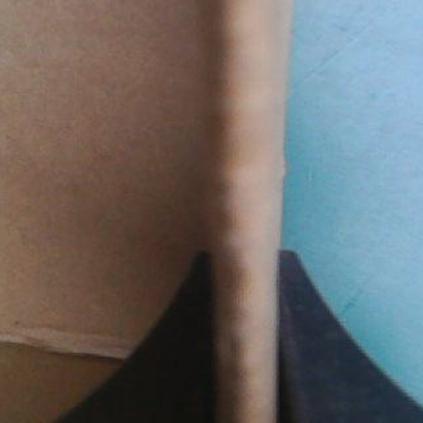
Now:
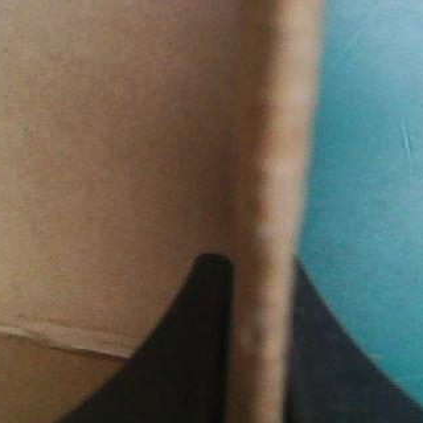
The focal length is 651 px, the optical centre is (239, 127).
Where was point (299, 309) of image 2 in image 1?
on the gripper
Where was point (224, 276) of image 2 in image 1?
on the gripper
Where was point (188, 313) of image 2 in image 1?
on the gripper
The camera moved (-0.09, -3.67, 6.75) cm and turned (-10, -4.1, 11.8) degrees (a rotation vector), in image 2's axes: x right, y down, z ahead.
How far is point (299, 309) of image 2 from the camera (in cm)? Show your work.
Same point in image 1: it moves with the camera, so can't triangulate
Depth by eye ≈ 9.6 cm
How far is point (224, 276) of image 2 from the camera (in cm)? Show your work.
Same point in image 1: it moves with the camera, so can't triangulate
Depth by eye ≈ 10.6 cm
